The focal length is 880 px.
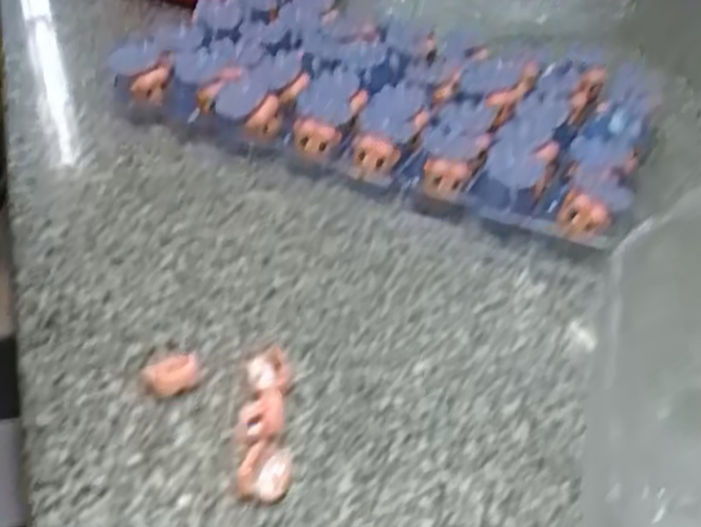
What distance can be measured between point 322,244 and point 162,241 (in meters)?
0.097

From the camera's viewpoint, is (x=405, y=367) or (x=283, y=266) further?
(x=283, y=266)

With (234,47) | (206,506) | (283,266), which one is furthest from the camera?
(234,47)

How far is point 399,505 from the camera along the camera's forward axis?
38.1 cm

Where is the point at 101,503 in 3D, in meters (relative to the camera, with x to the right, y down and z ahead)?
(-0.104, 0.100, 0.370)

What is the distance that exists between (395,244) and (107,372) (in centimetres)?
19.9

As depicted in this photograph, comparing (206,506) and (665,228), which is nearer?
(665,228)

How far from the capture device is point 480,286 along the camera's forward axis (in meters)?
0.519

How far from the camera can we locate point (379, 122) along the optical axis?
1.909ft

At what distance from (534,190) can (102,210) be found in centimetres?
27.0

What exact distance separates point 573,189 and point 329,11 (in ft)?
1.149

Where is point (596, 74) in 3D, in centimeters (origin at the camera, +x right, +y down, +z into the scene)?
(19.6, -15.1, 69.1)

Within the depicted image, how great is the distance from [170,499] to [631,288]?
0.210 meters

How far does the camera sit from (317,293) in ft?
1.634

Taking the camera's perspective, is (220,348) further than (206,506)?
Yes

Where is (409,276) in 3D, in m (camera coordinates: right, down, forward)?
(0.035, 0.008, 0.521)

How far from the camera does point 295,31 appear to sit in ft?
2.455

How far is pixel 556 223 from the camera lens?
53.3 centimetres

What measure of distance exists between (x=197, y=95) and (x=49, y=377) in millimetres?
263

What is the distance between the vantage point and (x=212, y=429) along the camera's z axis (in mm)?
406

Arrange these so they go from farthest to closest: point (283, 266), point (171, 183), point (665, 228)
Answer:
1. point (171, 183)
2. point (283, 266)
3. point (665, 228)

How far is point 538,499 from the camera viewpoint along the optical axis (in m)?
0.391

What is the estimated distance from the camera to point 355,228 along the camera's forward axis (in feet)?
1.825
